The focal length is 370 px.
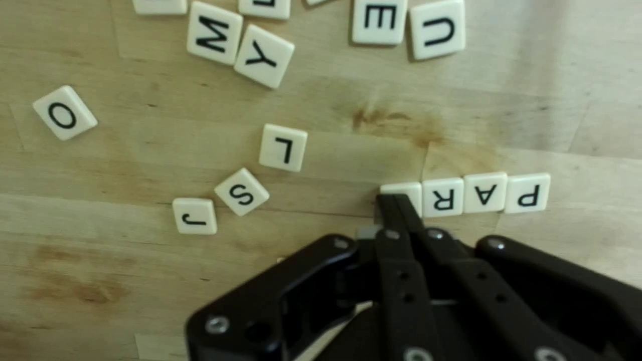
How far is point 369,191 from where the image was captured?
6.80 inches

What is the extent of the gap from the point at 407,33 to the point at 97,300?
21.6cm

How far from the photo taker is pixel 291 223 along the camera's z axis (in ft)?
0.598

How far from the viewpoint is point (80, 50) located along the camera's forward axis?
0.146 metres

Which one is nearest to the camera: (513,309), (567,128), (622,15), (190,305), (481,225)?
(513,309)

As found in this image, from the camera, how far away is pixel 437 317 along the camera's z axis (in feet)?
0.296

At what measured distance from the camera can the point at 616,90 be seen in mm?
148

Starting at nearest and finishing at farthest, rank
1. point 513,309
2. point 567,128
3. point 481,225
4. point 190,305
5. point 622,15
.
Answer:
point 513,309
point 622,15
point 567,128
point 481,225
point 190,305

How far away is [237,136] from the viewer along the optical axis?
161 mm

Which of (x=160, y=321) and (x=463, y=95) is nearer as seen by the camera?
(x=463, y=95)

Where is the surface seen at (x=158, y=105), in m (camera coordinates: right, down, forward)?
(-0.070, -0.033, 0.156)

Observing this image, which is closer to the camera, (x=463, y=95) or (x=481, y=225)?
(x=463, y=95)

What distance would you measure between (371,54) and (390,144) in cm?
3.9

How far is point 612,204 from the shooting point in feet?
0.566

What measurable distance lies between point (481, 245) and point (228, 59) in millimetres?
113

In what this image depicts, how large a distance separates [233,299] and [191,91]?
0.095 metres

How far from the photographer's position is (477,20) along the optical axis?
0.137m

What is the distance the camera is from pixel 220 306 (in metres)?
0.091

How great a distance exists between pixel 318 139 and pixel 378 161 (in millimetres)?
29

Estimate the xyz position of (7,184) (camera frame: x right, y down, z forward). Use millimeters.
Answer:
(-151, 1, 176)

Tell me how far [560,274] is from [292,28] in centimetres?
12.1

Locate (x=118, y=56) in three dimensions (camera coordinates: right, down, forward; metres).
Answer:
(-0.081, -0.050, 0.146)

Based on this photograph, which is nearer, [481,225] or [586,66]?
[586,66]
